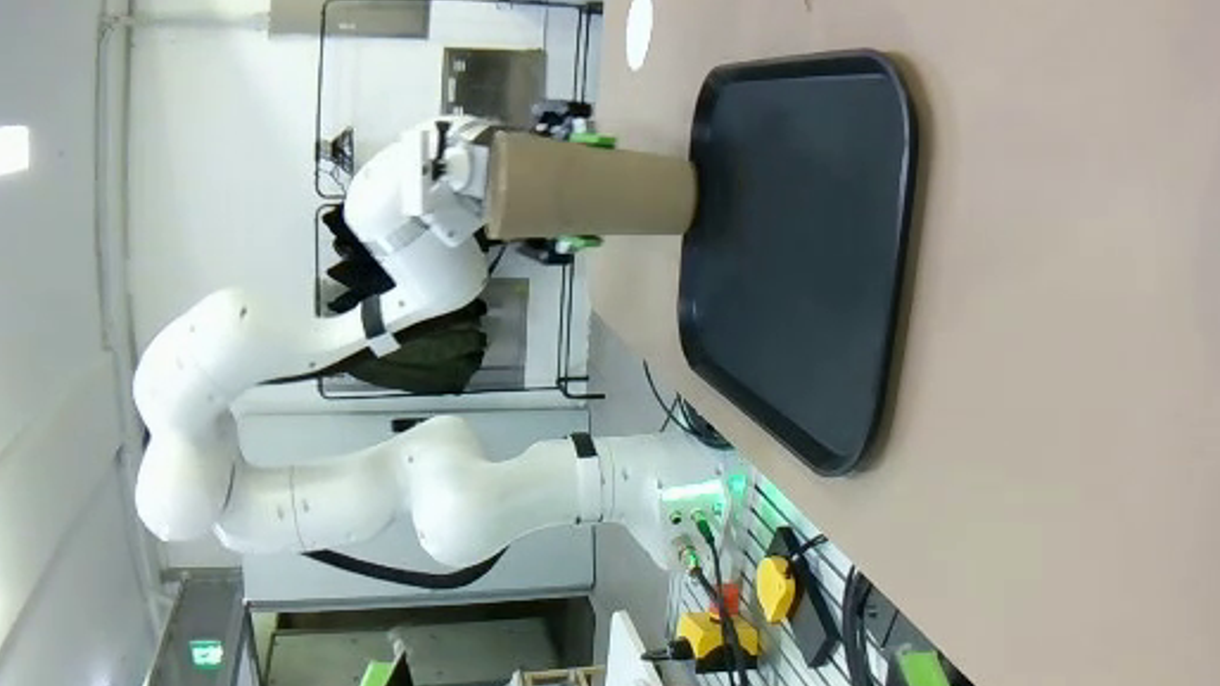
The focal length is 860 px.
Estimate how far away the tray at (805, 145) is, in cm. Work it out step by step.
Real size ≈ 26.6 cm
Edge pixels: (776, 438), (812, 55)
Size in the image = √((812 - 776)² + (438 - 55)²) = 385 px
Distance from the camera = focal length · real size / size in the image = 860 · 26.6 / 385 = 59.4 cm
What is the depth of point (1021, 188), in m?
0.363
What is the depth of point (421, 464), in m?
1.015
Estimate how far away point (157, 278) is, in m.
3.920
